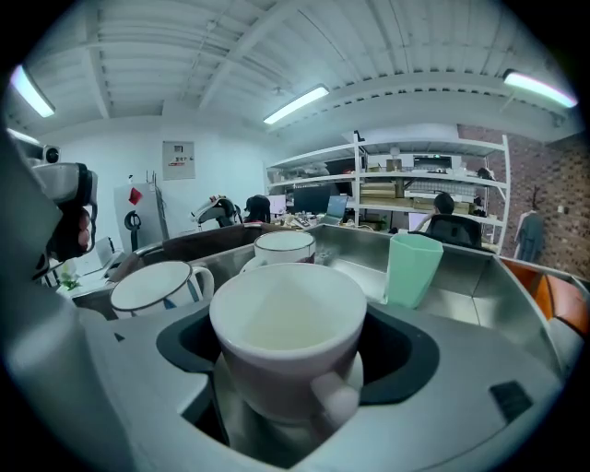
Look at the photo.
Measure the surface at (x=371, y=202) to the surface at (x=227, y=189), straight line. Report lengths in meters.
2.29
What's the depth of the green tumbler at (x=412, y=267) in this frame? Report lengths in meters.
0.13
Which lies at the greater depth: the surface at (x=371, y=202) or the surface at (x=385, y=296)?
surface at (x=371, y=202)
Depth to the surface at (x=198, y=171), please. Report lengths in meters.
1.81
